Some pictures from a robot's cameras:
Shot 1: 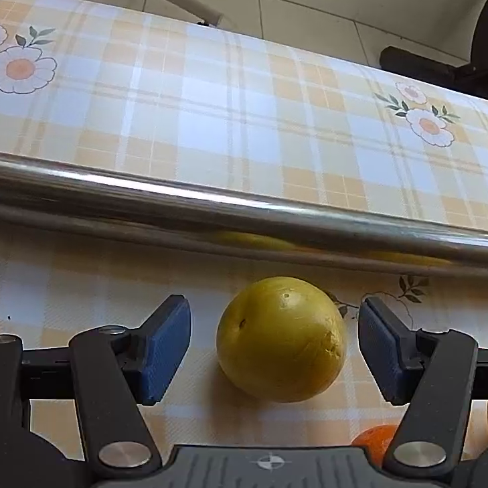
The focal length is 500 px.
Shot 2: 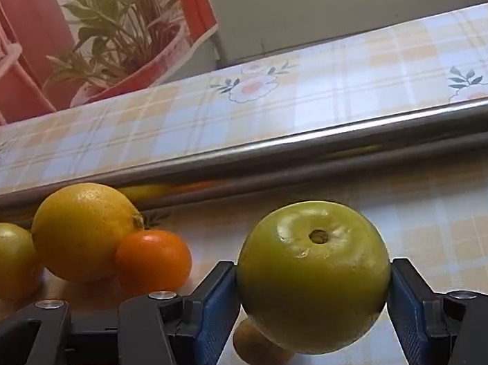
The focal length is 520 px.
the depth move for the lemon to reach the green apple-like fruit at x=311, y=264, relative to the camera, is closer
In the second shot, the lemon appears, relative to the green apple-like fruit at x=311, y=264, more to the left.
